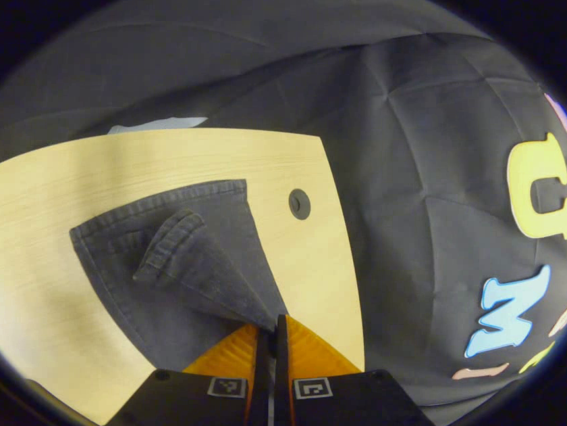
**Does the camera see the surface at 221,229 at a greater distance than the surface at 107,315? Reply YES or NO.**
YES

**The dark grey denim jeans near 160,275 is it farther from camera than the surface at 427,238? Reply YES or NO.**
NO

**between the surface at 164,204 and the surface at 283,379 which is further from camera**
The surface at 164,204

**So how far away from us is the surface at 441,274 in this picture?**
52 centimetres

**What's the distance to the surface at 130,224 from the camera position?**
18 centimetres

